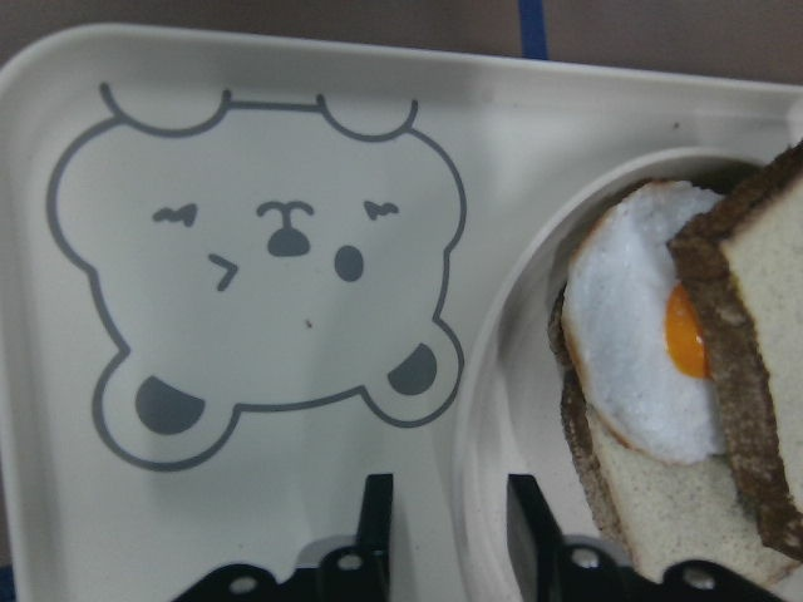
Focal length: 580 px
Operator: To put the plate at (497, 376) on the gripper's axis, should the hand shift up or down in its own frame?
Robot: Move the gripper up.
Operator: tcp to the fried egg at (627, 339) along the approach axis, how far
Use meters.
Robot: Roughly 0.024 m ahead of the tips.
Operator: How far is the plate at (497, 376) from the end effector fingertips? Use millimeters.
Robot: About 47 mm from the plate at (497, 376).
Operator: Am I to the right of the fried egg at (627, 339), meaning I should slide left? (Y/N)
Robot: N
